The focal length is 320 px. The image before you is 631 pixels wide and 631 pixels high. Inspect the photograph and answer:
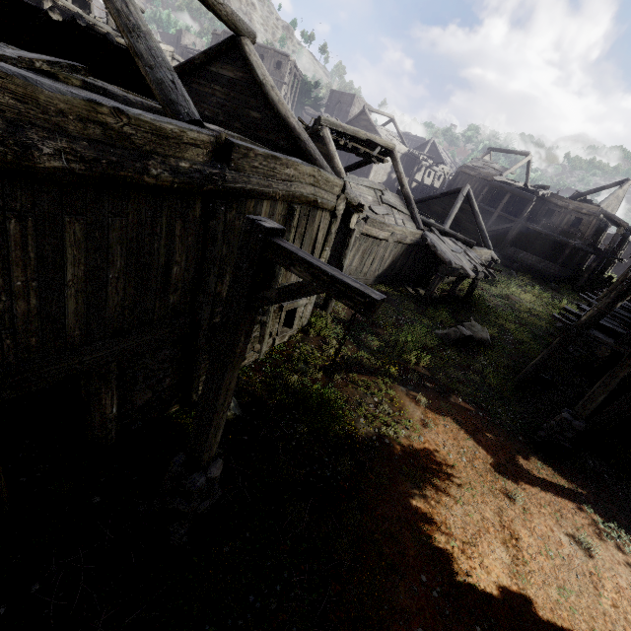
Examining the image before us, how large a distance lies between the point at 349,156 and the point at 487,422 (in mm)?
40229

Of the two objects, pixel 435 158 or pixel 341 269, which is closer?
pixel 341 269

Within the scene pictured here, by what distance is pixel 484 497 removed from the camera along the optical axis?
23.9 ft

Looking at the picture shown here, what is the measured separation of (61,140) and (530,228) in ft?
116

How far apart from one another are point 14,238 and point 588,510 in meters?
12.2

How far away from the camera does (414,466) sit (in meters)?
7.38

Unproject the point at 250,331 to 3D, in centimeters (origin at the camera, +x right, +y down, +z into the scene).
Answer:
(-75, 19, 365)

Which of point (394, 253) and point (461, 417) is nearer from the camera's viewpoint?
point (461, 417)

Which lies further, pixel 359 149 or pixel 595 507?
pixel 359 149

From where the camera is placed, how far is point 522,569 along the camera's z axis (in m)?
6.11

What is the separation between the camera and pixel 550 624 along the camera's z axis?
5406mm

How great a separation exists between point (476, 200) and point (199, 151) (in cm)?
3776

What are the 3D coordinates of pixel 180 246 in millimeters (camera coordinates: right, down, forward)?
(-2063, -1050, 4836)

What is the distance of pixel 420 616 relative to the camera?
493 centimetres

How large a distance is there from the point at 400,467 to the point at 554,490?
4.52 metres

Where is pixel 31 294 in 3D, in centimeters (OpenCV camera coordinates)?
(-307, -23, 340)

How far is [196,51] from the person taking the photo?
188 feet

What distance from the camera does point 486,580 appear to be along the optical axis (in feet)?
18.6

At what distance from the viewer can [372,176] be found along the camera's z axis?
3978cm

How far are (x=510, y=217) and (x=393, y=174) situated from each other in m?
16.5

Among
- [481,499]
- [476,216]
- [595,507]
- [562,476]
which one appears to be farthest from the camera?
[476,216]

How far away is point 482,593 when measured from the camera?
5.49 m

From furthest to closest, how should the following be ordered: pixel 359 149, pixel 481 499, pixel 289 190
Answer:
pixel 359 149 > pixel 481 499 > pixel 289 190
